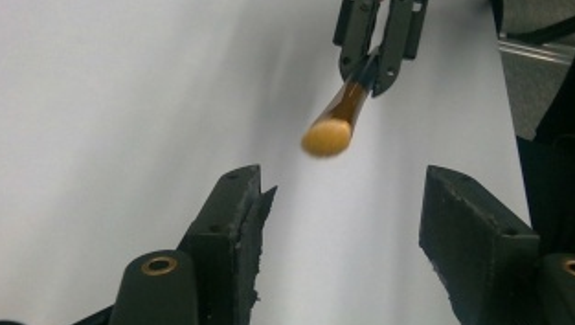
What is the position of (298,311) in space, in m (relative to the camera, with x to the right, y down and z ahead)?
(0.006, 0.074, 0.197)

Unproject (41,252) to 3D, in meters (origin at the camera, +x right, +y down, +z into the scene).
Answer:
(-0.123, 0.045, 0.204)

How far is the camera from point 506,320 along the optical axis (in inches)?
2.88

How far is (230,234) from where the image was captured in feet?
0.24

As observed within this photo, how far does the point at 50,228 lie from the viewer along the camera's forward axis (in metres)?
0.21

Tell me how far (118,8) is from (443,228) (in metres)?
0.30

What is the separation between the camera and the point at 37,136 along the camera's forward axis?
0.787 feet

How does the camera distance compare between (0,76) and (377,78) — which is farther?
(0,76)

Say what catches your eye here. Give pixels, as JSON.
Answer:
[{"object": "brush", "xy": [337, 123]}]

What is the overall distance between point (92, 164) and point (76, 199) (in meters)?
0.02

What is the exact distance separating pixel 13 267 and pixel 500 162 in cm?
28.4

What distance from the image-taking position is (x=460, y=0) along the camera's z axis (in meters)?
0.34

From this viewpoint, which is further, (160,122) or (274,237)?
(160,122)

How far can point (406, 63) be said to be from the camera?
0.30 metres

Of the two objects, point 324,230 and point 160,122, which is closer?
point 324,230

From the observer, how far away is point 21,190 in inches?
8.70

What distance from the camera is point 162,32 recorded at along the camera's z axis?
0.967 ft

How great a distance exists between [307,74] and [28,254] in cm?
19.7
